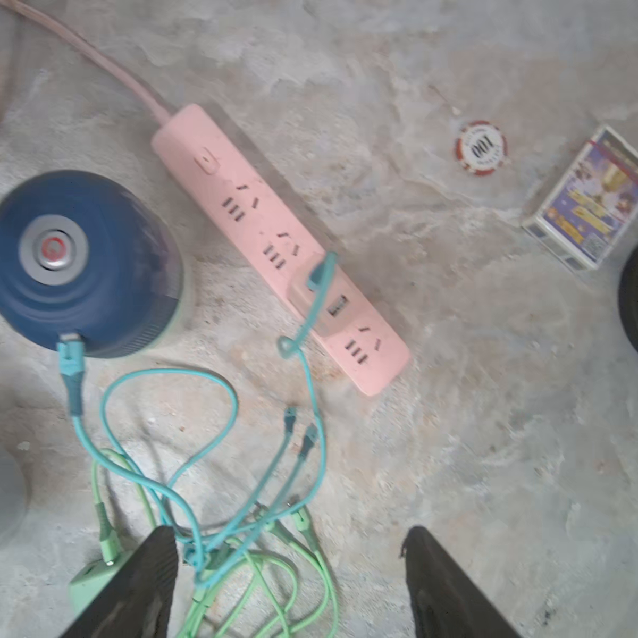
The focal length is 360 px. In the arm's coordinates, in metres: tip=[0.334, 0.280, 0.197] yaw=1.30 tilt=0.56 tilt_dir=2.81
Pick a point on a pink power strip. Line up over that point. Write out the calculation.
Pink power strip: pixel (192, 144)
Where the gripper would land: (279, 433)
Gap right in the picture ≈ -0.064 m
Gap up in the picture ≈ 0.193 m
Picture right, in the arm's axes = (cos(yaw), sin(yaw)) = (cos(1.30), sin(1.30)) = (0.267, 0.964)
Picture up, in the arm's axes = (-sin(yaw), cos(yaw)) = (-0.964, 0.267)
Move = gap right · picture right + gap up · picture up = -0.064 · (0.267, 0.964) + 0.193 · (-0.964, 0.267) = (-0.203, -0.010) m
Goal = tip + move = (0.334, 0.280) + (-0.203, -0.010) = (0.131, 0.270) m
Length of the move = √((-0.203)² + (-0.010)²) = 0.203 m
Lined up before moving (within 0.02 m)? 0.203 ≥ 0.02, so no
